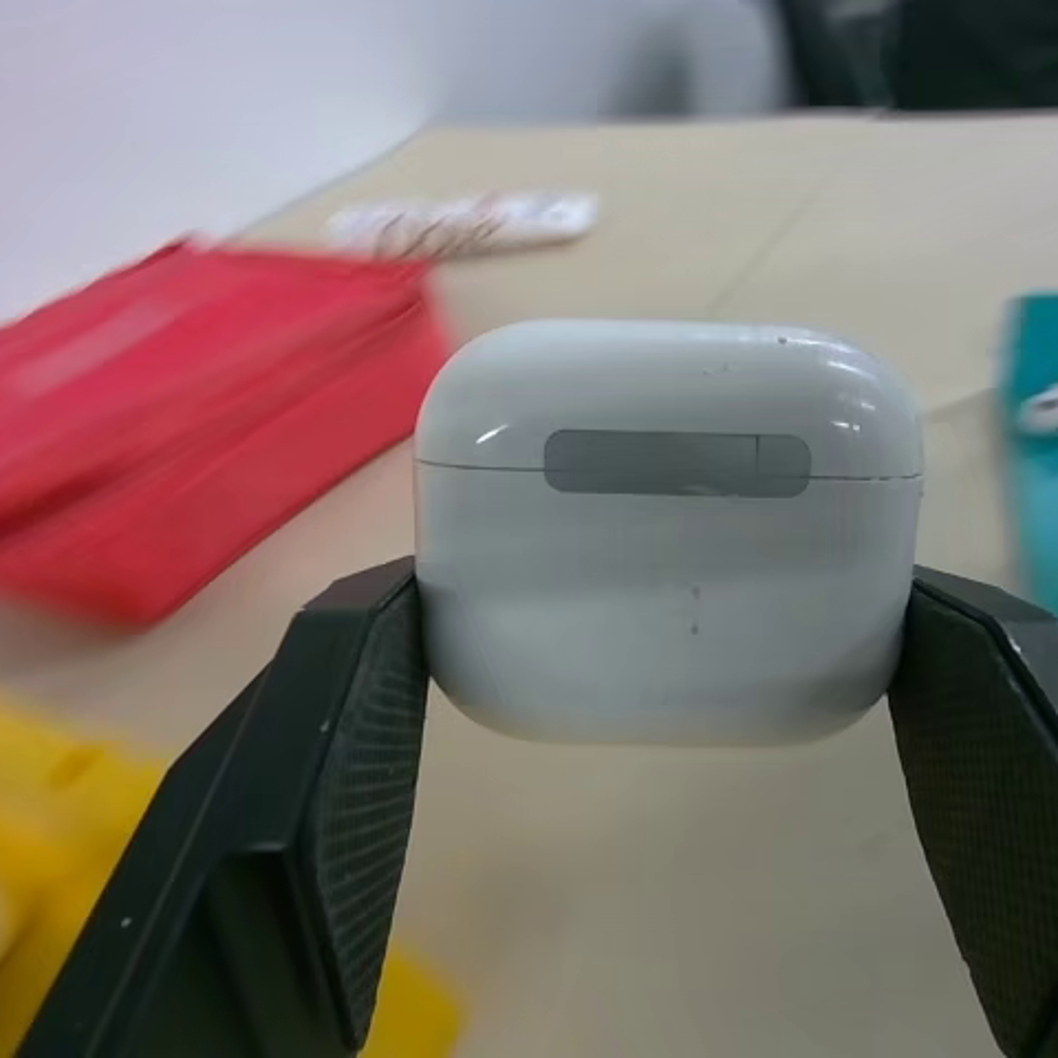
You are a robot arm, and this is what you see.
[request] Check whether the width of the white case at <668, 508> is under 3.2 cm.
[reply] no
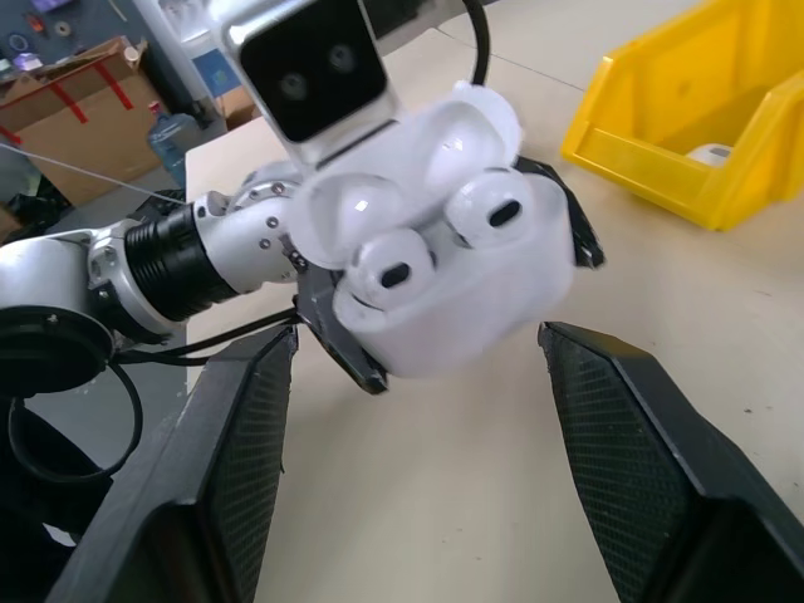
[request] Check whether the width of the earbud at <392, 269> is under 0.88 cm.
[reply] no
